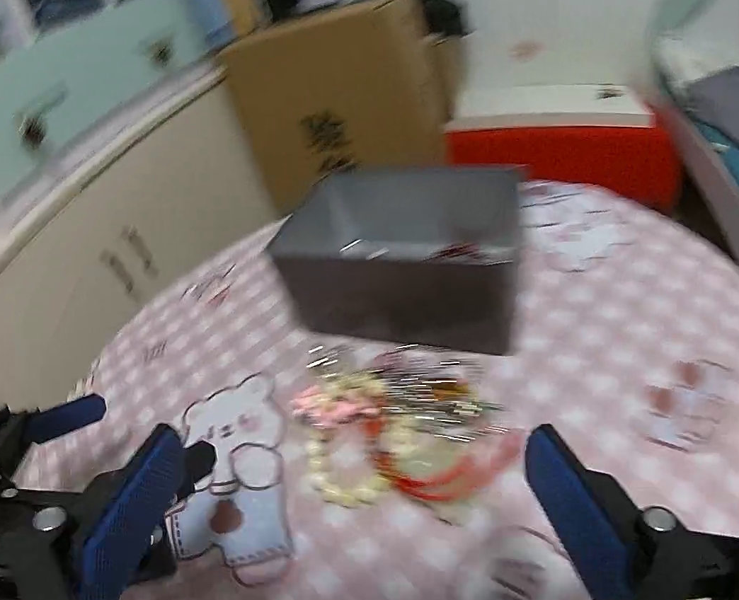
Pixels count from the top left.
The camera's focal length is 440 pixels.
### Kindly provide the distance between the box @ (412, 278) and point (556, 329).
0.094 metres

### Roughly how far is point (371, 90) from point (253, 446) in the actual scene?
0.852 metres

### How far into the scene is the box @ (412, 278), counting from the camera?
0.222 metres

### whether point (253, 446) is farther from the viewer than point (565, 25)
no

